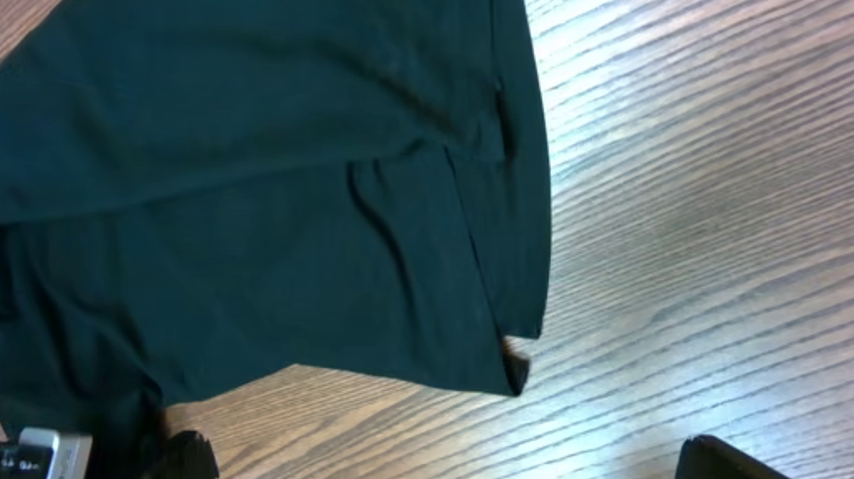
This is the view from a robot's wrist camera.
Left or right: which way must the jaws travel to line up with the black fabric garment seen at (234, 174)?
left
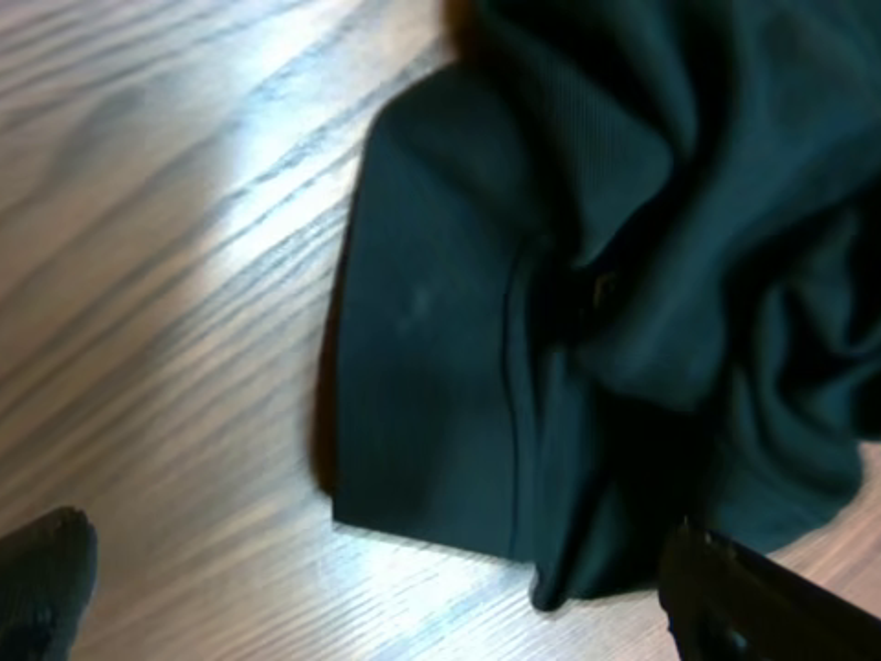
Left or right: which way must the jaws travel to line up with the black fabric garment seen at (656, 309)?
right
